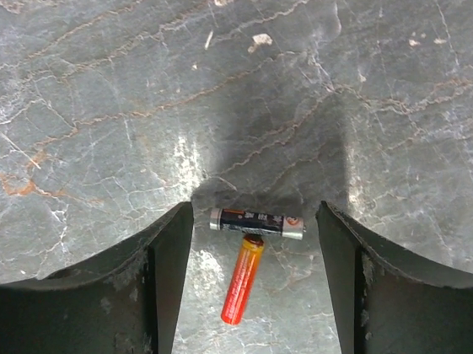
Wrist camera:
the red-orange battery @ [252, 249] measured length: 0.044 m
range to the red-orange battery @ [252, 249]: 0.149 m
